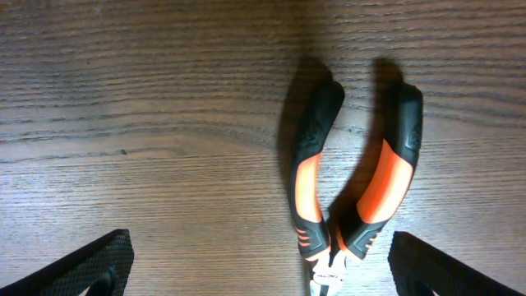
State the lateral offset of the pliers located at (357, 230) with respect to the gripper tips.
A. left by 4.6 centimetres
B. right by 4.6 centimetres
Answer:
B
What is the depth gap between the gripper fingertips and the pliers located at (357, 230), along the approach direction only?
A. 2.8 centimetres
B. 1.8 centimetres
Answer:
A
